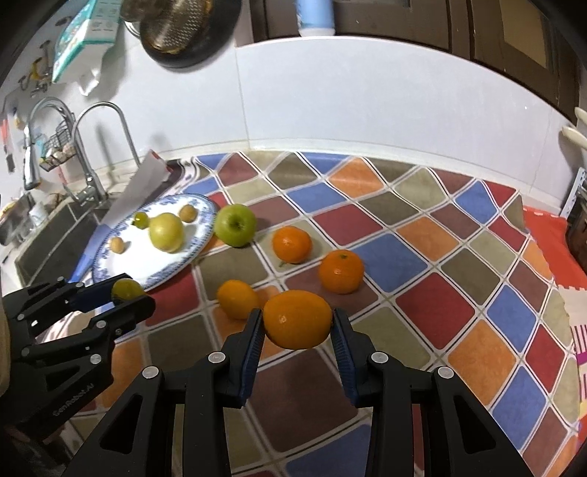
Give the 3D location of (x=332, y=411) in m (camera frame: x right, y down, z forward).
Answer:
(0.028, 0.124, 0.128)

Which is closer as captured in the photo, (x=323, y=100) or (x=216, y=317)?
(x=216, y=317)

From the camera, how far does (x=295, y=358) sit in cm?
16.4

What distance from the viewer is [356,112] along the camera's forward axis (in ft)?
1.053

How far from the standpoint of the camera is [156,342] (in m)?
0.176

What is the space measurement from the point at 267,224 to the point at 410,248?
7.09 inches

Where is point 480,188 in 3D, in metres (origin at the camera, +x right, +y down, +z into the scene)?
(0.318, -0.093, 0.287)

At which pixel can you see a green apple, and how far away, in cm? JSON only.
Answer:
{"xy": [235, 224], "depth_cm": 24.4}

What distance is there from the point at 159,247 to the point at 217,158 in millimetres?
229

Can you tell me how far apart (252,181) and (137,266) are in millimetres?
240

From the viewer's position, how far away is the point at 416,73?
9.60 inches

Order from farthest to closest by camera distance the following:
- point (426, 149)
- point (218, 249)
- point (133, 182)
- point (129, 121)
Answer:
point (129, 121), point (133, 182), point (426, 149), point (218, 249)

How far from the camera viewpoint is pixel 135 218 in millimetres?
307

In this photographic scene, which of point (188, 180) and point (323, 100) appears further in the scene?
point (188, 180)

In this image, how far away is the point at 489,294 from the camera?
180 millimetres

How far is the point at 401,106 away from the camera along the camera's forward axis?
28.9cm

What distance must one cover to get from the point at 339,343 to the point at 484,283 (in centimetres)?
22.4

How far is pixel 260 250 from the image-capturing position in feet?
0.853
